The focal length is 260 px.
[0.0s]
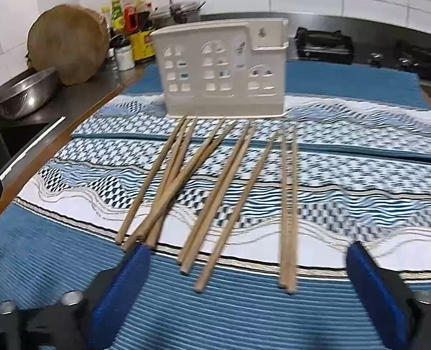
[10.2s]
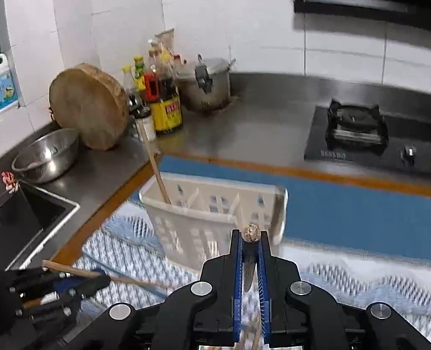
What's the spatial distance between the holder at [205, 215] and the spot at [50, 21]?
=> Around 1074 mm.
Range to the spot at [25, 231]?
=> Around 562 mm.
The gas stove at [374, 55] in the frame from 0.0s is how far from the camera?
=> Around 656 mm.
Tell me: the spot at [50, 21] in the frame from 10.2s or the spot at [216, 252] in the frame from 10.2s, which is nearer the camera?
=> The spot at [216, 252] in the frame from 10.2s.
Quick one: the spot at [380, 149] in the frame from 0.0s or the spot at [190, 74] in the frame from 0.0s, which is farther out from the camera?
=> The spot at [190, 74] in the frame from 0.0s.
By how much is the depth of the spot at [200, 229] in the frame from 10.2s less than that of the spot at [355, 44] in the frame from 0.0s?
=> 575 mm.
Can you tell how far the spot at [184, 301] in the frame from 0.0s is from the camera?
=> Around 185 mm.
